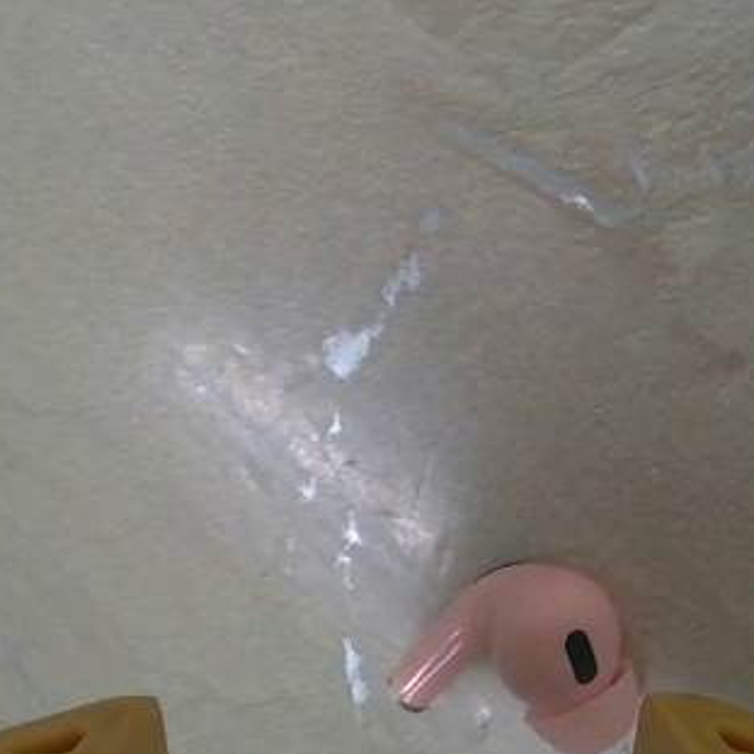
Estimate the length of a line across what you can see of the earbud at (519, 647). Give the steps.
Real size ≈ 2.6 cm
Endpoints: (432, 623), (637, 681)
Apparent size = √((637 - 432)² + (681 - 623)²) = 213 px
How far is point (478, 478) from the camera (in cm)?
11.9
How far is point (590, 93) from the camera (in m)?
0.108
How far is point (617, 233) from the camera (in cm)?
10.8
